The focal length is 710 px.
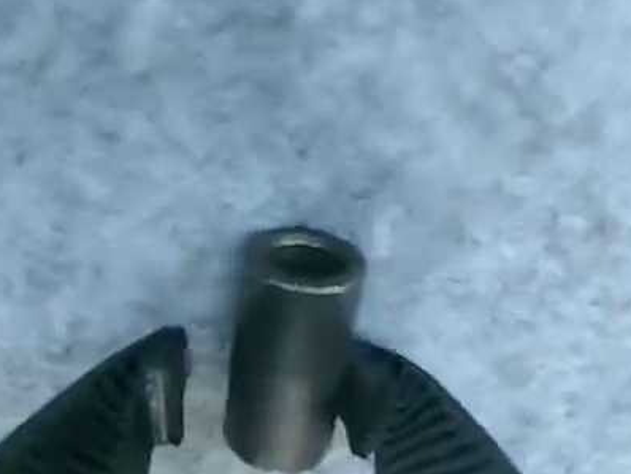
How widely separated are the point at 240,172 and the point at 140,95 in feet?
0.06

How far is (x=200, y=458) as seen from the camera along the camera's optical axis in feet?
0.46

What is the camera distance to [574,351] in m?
0.12

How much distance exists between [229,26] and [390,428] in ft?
0.20

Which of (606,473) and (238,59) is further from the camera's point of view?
(606,473)

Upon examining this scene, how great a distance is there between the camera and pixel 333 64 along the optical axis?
102 mm

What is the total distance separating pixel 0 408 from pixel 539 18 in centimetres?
11.6

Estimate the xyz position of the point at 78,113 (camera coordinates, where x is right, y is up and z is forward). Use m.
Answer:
(-0.036, 0.019, 0.107)

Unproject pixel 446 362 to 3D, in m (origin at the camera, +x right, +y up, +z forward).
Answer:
(0.023, -0.022, 0.127)

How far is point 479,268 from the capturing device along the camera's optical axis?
0.12 m

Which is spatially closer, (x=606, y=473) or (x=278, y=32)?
(x=278, y=32)

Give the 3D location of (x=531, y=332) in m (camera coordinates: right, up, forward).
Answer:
(0.036, -0.016, 0.123)

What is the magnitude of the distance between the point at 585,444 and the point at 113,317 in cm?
8.9

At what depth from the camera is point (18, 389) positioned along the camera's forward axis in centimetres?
13.3

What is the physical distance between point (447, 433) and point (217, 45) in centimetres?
6.3

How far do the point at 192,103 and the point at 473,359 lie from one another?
65 mm

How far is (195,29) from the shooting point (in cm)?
10.0

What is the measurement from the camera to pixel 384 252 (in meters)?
0.12

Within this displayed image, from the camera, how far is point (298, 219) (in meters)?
0.11

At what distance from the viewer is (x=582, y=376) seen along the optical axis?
127 millimetres

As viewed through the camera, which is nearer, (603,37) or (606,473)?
(603,37)
